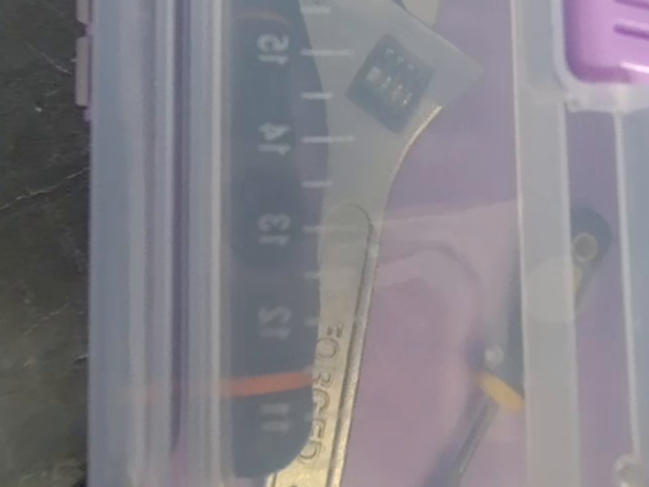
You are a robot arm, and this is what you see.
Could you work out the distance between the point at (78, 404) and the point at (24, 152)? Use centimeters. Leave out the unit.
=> 6.6
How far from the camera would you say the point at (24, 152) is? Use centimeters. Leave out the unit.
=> 18.8
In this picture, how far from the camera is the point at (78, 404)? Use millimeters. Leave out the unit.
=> 196
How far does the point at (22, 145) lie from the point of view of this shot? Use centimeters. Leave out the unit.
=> 18.7
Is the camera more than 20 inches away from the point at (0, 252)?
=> No.
